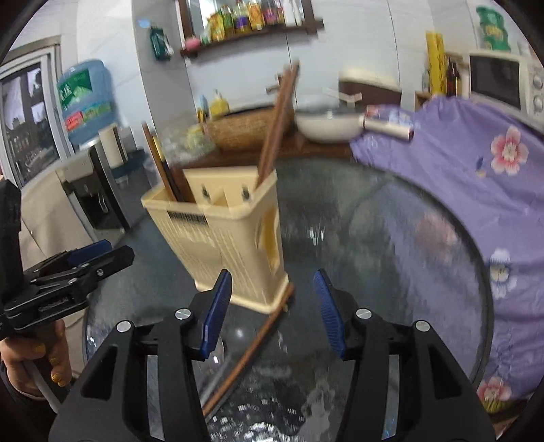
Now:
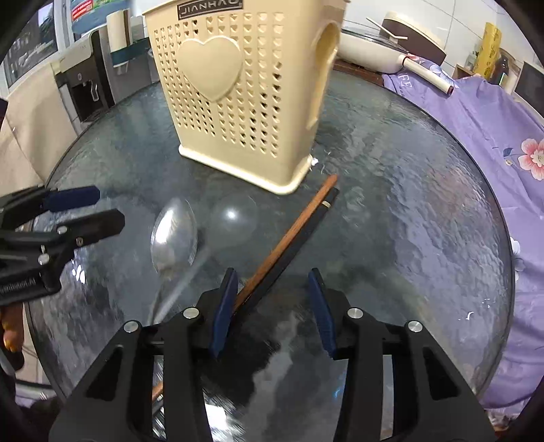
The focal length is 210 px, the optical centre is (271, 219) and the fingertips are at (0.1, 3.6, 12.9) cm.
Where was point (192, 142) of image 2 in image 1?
[203, 281]
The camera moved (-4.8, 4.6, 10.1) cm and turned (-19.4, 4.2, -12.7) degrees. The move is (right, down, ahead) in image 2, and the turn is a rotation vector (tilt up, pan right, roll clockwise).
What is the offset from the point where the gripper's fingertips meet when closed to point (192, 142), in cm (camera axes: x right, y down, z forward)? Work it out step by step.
Match in image 1: (203, 281)
Lens distortion: too large to triangulate
Depth by eye ≈ 18.0 cm
Right of the camera ≈ -7.5 cm
Down from the camera ≈ -7.4 cm
From the fingertips = (right, down, depth) - fingertips = (-7.5, -7.4, 18.0) - (0.1, 3.6, 12.9) = (-7.6, -11.0, 5.1) cm
Would closing now pinch that exact spot? no
